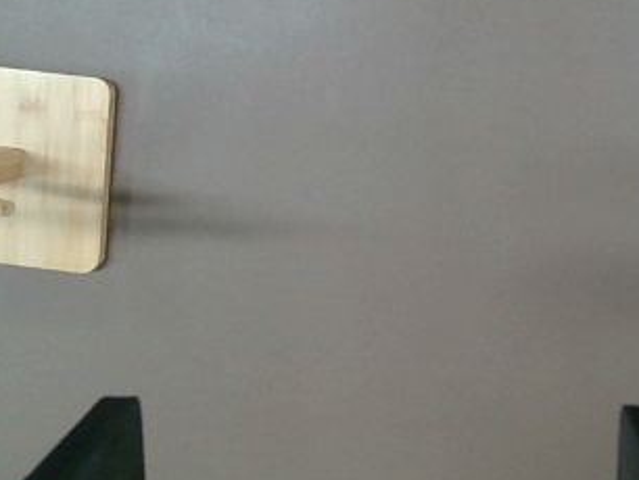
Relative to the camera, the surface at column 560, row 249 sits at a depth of 636 mm.
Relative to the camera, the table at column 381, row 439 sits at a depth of 693 mm.
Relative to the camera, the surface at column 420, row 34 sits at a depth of 620 mm.
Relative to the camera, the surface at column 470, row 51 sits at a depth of 616 mm.
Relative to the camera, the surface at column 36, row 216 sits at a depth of 693 mm.
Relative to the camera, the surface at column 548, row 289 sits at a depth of 644 mm.
